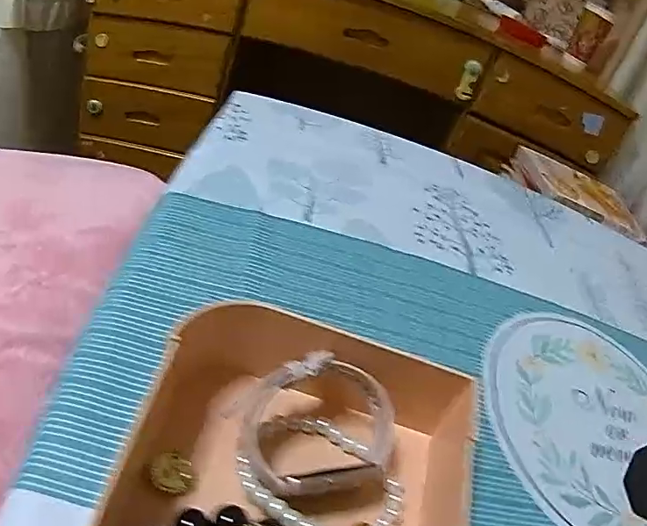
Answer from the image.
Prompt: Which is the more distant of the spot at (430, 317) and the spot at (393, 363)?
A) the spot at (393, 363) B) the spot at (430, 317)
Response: B

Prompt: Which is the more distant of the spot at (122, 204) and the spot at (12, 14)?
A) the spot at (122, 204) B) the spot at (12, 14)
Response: B

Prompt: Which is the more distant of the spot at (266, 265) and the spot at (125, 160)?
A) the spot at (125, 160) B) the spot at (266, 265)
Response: A

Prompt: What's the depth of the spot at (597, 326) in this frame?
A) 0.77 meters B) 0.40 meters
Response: B

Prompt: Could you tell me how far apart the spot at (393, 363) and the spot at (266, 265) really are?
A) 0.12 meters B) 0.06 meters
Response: A

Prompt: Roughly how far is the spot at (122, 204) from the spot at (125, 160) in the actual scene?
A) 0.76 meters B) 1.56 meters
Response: A

